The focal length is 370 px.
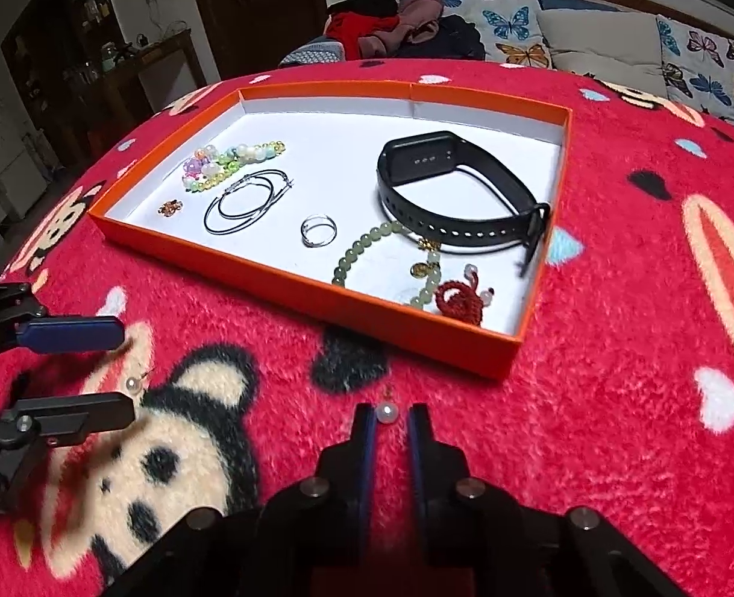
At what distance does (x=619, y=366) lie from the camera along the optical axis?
0.121m

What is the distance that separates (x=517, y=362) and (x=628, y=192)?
151mm

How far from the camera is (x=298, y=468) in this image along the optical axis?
11.7 cm

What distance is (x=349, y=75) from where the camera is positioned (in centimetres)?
36.8

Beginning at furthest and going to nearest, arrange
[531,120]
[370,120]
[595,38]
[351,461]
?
[595,38] → [370,120] → [531,120] → [351,461]

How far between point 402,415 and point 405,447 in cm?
1.2

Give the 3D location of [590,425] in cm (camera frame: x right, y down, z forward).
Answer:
(8.1, 4.5, 11.0)

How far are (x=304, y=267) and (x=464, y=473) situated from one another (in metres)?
0.121

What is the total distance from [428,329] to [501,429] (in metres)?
0.045

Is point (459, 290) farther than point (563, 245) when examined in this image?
No

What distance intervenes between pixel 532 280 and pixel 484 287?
0.022 metres

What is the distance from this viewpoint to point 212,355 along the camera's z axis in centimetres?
15.4

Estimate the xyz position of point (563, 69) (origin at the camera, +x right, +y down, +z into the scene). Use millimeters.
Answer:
(785, -974, 1162)

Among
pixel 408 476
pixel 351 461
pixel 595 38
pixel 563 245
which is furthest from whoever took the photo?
pixel 595 38

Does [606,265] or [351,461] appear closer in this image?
[351,461]

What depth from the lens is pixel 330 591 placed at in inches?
3.46

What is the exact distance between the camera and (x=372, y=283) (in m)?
0.162

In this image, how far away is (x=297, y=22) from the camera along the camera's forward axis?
1.751 m

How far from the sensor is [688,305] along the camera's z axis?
0.129 meters

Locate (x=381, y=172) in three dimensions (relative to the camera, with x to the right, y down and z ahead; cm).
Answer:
(0.6, -6.3, 17.8)

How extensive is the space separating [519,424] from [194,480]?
123mm

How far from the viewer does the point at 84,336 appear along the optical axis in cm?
14.1

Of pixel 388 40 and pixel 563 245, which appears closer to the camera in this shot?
pixel 563 245
